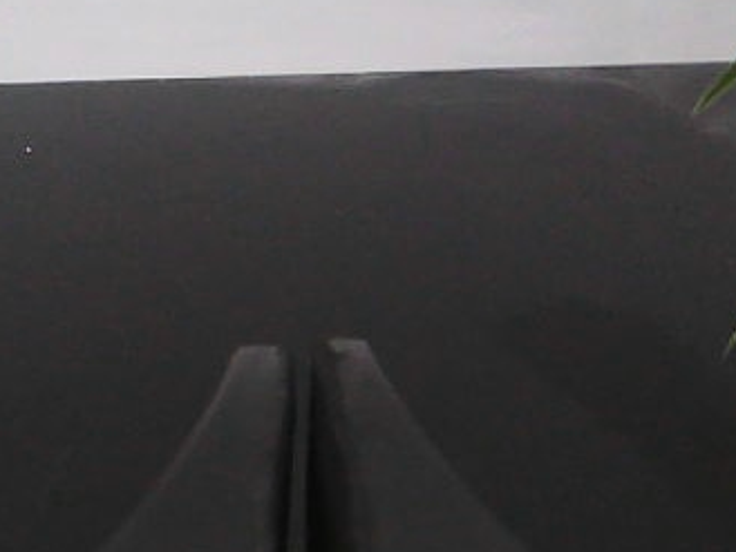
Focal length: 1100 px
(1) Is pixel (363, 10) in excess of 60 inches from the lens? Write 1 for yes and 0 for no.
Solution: 0
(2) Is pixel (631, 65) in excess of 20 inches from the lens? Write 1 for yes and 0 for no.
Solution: 1
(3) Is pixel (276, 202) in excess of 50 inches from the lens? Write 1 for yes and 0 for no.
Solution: 0
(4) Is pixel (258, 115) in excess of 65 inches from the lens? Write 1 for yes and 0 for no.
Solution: 0
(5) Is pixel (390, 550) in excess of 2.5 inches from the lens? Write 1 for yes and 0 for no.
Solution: 1
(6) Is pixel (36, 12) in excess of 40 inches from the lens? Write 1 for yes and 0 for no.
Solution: 0
